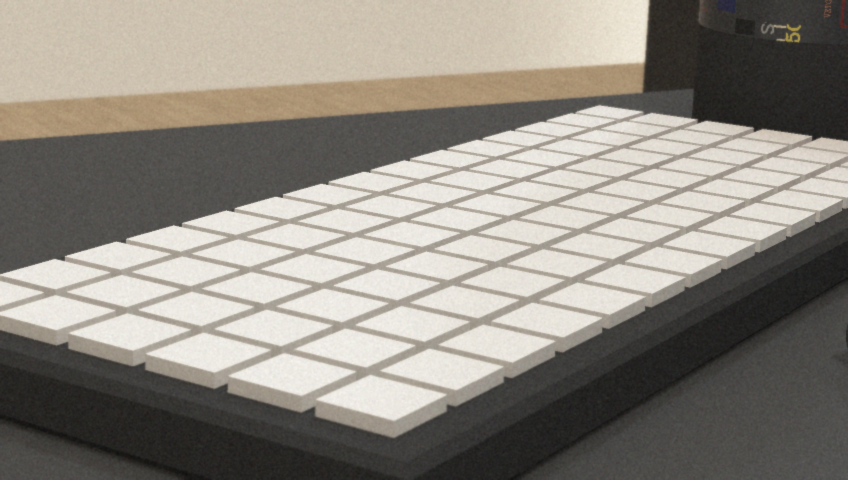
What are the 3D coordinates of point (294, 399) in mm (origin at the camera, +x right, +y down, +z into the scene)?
(-22, 27, 300)

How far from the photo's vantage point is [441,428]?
294 millimetres

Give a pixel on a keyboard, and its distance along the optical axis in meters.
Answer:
[430,303], 0.354 meters

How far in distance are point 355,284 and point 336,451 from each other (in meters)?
0.083

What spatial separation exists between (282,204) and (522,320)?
0.103 m

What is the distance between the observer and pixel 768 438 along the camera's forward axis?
33.5cm

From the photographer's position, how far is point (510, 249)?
1.300 ft

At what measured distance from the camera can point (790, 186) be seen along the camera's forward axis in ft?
1.563

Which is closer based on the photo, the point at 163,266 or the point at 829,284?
the point at 163,266

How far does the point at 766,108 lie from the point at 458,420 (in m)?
0.309

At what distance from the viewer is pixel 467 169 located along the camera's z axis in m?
0.481

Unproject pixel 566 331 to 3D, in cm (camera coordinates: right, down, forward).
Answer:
(2.7, 1.8, 33.9)

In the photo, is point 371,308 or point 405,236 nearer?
point 371,308

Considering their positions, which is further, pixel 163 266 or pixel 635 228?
pixel 635 228

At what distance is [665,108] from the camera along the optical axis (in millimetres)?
671

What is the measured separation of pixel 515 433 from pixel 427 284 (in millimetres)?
68

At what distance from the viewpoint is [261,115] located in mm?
4836

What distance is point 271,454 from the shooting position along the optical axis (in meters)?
0.292
